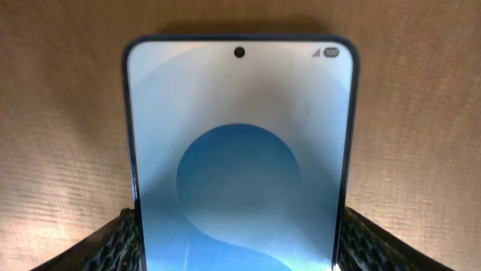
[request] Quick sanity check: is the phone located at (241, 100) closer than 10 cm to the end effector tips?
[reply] yes
